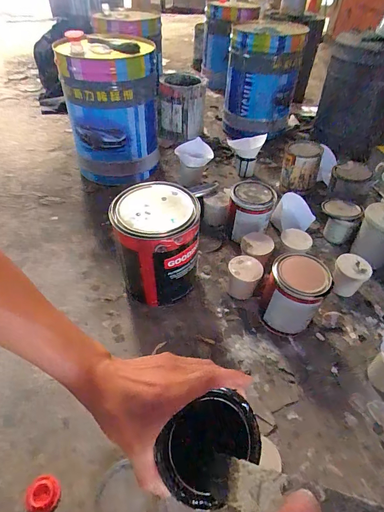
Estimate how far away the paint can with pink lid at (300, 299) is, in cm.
60.6
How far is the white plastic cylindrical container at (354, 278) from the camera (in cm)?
69.4
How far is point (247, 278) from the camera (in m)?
0.649
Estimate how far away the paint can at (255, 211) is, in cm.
78.5
